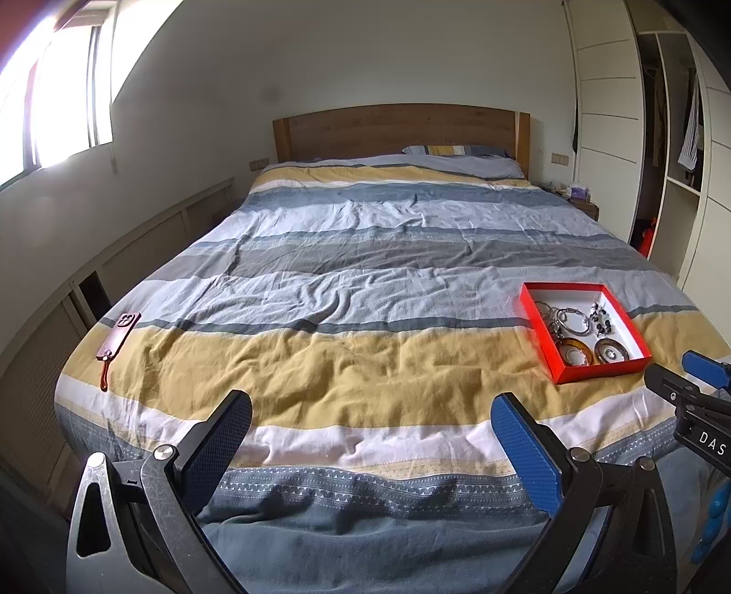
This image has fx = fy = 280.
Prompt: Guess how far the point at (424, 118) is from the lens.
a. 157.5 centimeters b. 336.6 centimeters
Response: a

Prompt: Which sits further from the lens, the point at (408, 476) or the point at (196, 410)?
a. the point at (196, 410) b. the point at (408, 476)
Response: a

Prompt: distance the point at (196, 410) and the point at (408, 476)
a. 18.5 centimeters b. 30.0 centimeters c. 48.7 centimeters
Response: b

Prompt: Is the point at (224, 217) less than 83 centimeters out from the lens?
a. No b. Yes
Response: a

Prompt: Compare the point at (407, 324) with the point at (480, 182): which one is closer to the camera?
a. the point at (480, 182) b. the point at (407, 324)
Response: b

